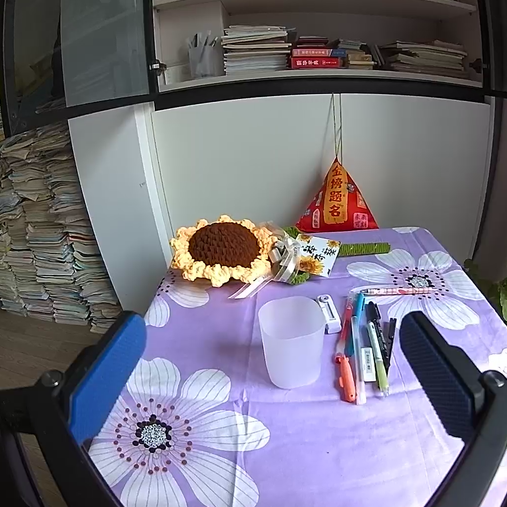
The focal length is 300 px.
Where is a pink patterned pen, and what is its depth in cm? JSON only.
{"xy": [399, 291], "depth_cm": 47.9}
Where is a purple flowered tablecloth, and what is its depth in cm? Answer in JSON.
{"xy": [325, 448], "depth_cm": 25.7}
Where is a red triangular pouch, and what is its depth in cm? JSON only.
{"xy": [337, 201], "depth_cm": 74.4}
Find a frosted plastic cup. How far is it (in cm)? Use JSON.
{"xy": [291, 342], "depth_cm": 29.7}
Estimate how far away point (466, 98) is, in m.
0.76
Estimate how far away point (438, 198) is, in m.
0.89
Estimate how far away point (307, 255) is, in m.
0.56
